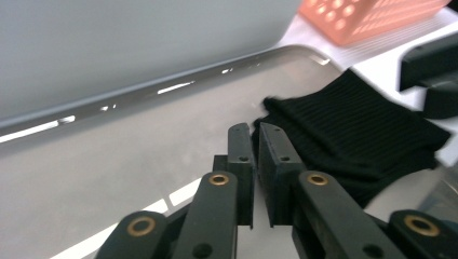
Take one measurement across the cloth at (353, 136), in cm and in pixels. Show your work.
Real size ≈ 12.3 cm
Edges: (277, 98), (419, 170)
Size in the image = √((419 - 277)² + (170 - 98)²) = 159 px
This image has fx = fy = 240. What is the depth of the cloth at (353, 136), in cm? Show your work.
Depth = focal length · real size / size in the image = 240 · 12.3 / 159 = 18.6 cm
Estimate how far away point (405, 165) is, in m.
0.179
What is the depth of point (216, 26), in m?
0.166
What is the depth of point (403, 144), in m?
0.189
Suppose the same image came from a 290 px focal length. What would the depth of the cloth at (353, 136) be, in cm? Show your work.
Depth = focal length · real size / size in the image = 290 · 12.3 / 159 = 22.4 cm
